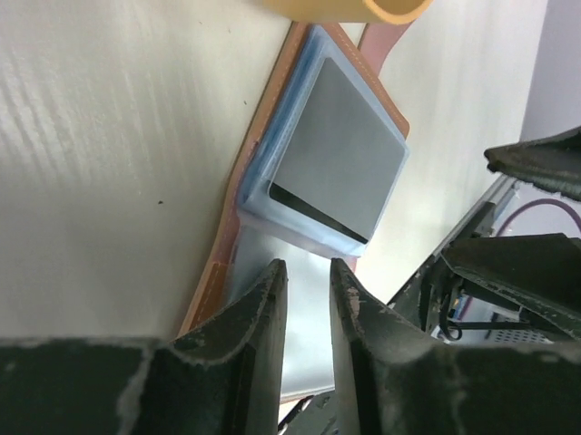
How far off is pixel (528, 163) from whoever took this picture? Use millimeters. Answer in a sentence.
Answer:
From where the picture was taken, pixel (528, 163) is about 123 mm away.
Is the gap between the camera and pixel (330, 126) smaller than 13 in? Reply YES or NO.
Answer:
YES
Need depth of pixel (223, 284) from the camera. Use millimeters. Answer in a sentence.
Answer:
The distance from the camera to pixel (223, 284) is 138 mm.
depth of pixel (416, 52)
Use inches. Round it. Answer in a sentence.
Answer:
The estimated depth of pixel (416, 52) from the camera is 8 in.
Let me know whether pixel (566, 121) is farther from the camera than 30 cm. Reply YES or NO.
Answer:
YES
